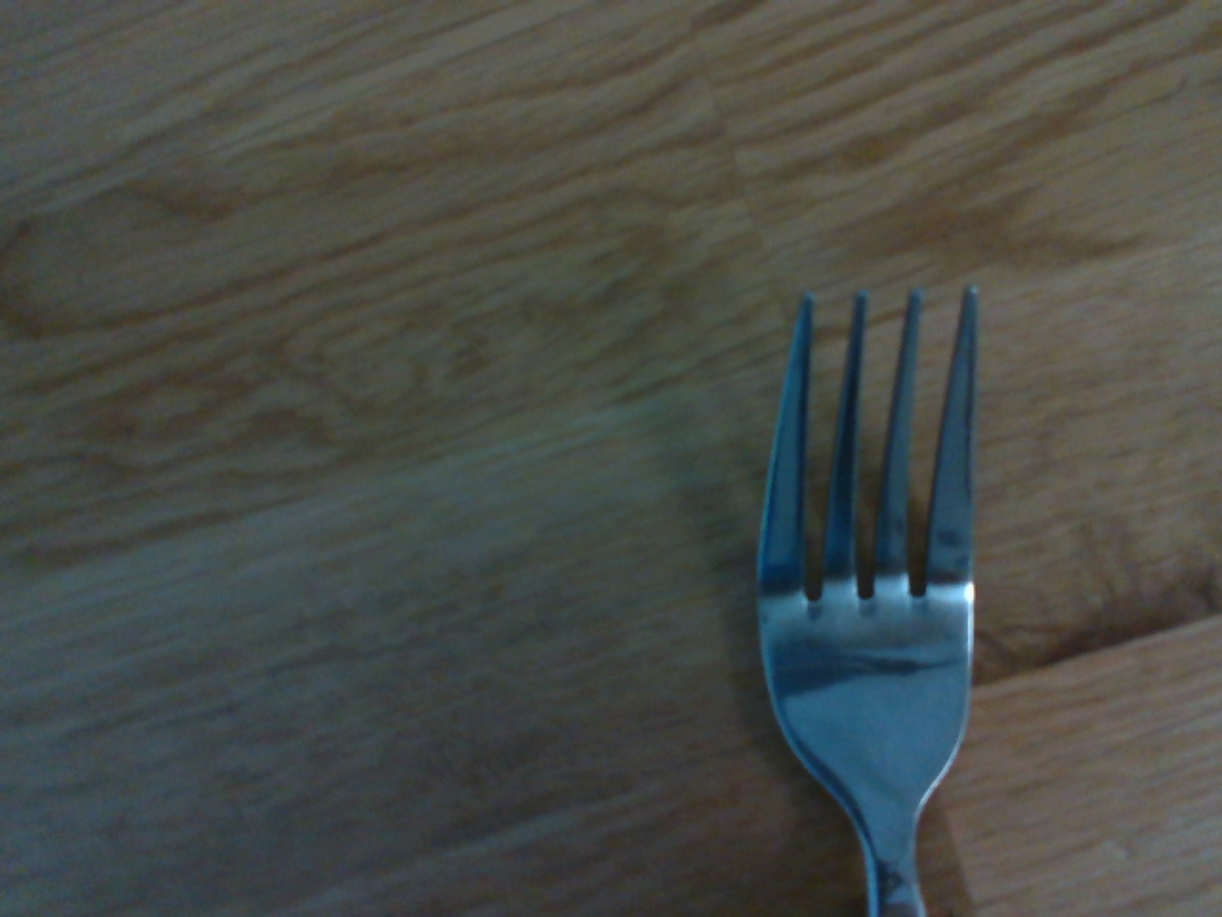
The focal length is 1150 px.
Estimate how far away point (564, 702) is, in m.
0.149
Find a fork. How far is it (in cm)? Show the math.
Position in the image: (867, 669)
Opposite edges: (758, 599), (972, 602)
Size in pixels = sqrt((972 - 758)**2 + (602 - 599)**2) = 214 px
Physical size ~ 2.6 cm
Depth = focal length * physical size / size in pixels = 1150 * 2.6 / 214 = 14.0 cm
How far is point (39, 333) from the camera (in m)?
0.157
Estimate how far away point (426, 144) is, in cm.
15.9
